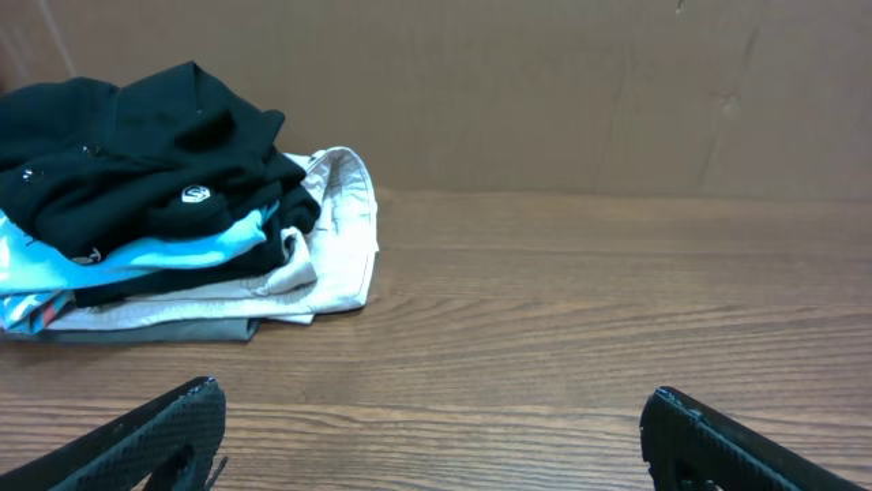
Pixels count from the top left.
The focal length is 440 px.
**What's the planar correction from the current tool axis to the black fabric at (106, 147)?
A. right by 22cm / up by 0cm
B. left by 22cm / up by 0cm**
B. left by 22cm / up by 0cm

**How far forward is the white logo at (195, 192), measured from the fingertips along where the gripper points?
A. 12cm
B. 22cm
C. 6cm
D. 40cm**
B. 22cm

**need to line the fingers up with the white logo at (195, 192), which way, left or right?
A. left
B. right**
A. left

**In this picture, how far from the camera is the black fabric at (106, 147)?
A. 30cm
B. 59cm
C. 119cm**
A. 30cm

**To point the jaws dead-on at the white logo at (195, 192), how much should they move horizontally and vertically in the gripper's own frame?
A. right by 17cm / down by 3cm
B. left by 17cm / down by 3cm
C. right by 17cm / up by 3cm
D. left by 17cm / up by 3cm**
B. left by 17cm / down by 3cm

